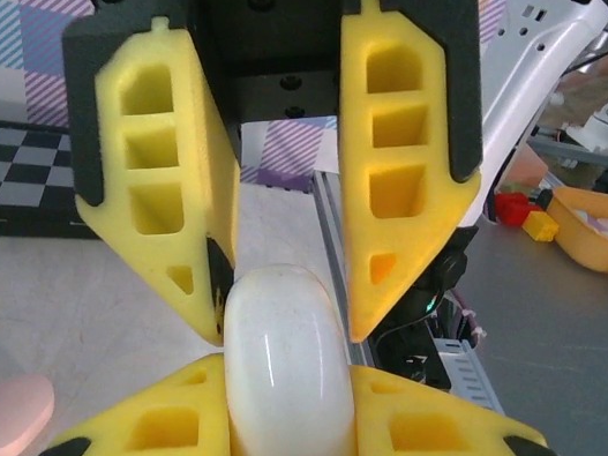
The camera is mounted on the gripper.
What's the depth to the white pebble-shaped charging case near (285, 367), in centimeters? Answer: Approximately 6.6 centimeters.
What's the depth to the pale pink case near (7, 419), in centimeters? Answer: Approximately 29.0 centimeters.
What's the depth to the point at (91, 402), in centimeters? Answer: Approximately 34.0 centimeters.
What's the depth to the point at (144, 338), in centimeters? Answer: Approximately 39.8 centimeters.
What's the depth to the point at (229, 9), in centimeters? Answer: Approximately 11.0 centimeters.
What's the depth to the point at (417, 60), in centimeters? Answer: Approximately 8.7 centimeters.
